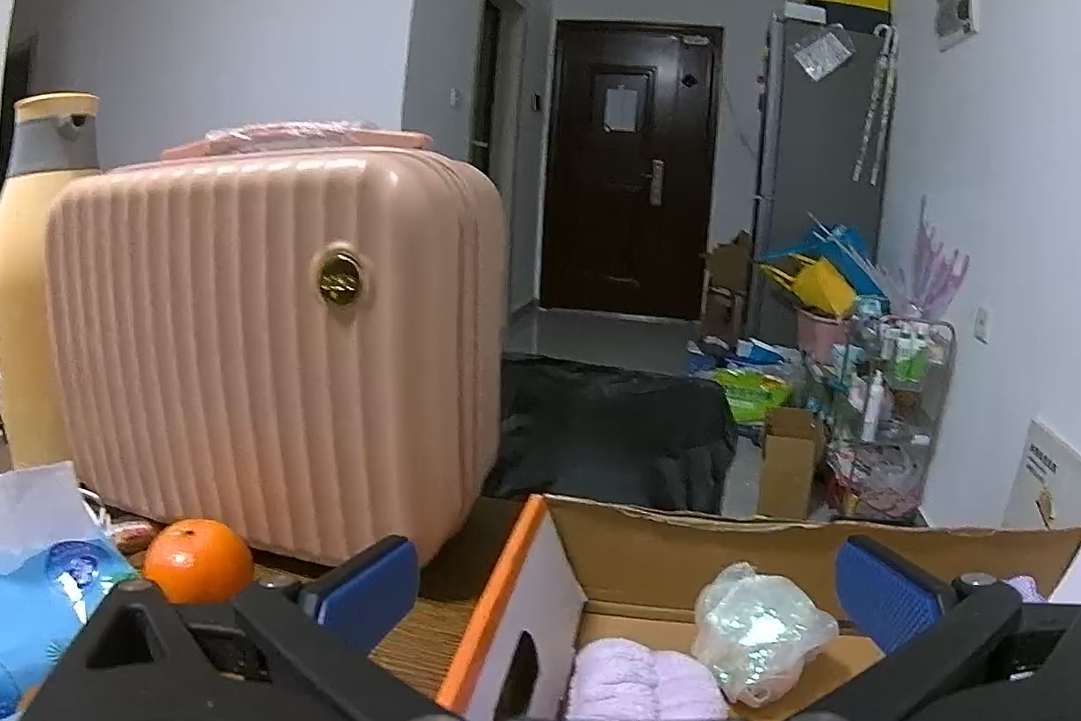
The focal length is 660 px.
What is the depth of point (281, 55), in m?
2.269
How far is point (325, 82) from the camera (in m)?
2.298
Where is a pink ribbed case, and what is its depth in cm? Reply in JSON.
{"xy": [220, 390], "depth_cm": 30.8}
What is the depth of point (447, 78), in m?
2.703
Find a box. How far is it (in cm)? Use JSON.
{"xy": [791, 445], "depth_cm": 197.2}
